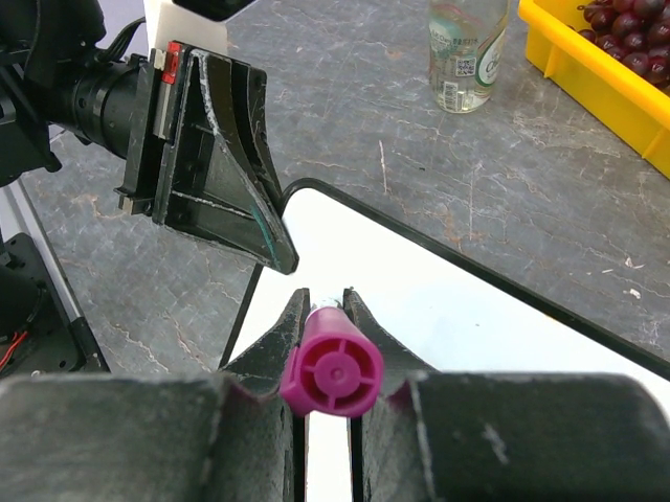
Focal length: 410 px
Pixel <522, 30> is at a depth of 0.452 metres.
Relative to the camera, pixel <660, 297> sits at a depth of 0.291 metres.
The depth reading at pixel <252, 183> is 0.222 metres.
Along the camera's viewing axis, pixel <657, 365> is 0.147 metres out.
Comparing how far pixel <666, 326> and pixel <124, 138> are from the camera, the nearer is pixel <124, 138>.
